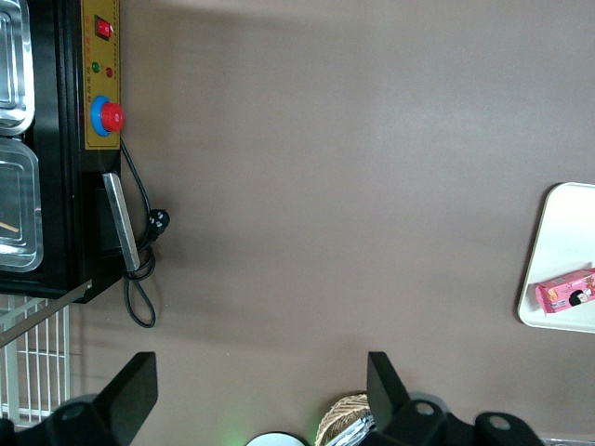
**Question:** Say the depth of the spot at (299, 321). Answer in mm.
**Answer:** 660 mm

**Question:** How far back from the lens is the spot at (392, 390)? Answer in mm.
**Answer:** 107 mm

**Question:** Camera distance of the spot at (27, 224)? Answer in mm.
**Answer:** 474 mm

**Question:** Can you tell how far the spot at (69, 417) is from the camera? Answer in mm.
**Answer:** 91 mm

